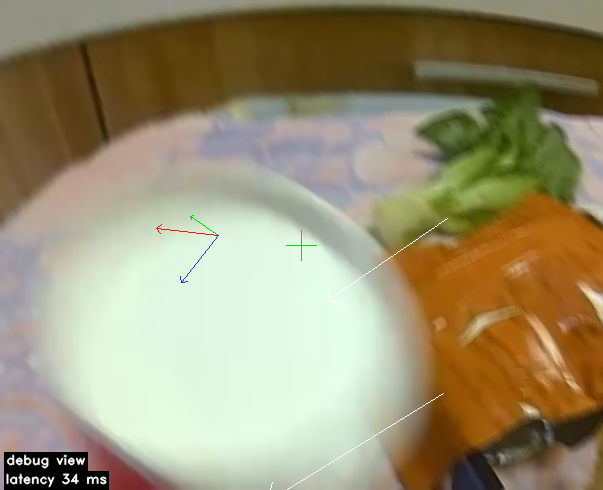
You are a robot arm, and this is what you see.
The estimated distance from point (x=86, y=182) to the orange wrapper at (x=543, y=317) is 21cm.
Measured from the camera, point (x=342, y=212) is 21cm away.
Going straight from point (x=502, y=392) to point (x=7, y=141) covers 40cm.
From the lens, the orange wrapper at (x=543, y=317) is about 11cm away.
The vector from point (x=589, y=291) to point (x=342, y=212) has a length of 11cm.
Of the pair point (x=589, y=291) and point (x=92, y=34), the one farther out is point (x=92, y=34).
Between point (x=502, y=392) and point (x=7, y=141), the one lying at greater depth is point (x=7, y=141).
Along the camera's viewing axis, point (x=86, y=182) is 23cm out.
